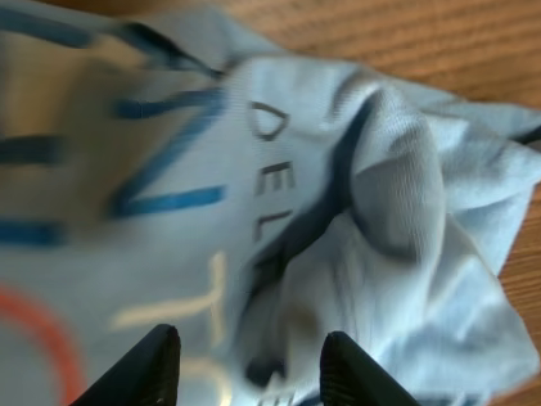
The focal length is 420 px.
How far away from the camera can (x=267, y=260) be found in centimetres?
14.3

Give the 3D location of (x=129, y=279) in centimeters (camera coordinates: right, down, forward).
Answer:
(-4.1, 2.2, 12.0)

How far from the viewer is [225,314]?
0.448 ft

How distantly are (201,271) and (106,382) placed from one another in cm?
6.3

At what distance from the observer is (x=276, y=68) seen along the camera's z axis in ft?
0.414

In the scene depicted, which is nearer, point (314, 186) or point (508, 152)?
point (314, 186)

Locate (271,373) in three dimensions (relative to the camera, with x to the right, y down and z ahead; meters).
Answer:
(0.000, 0.057, 0.141)

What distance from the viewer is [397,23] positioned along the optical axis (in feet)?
0.518

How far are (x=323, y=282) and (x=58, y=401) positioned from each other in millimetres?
90

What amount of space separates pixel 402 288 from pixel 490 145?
0.248 ft

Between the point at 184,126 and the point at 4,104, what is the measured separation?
0.160 ft

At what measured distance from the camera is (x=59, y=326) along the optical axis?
0.392 ft

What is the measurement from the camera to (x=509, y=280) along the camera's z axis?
229mm

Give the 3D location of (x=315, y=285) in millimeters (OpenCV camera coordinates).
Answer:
(14, 27, 136)

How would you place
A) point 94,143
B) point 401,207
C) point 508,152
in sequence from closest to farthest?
point 94,143
point 401,207
point 508,152

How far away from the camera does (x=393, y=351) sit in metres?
0.146

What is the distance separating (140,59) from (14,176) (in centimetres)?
4.7

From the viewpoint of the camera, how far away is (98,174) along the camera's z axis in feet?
0.370

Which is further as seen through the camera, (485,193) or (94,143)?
(485,193)

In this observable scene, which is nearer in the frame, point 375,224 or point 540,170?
point 375,224

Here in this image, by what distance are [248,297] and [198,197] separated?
0.140 feet

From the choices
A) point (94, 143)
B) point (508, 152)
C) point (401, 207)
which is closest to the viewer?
point (94, 143)

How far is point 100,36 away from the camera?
11.2 cm
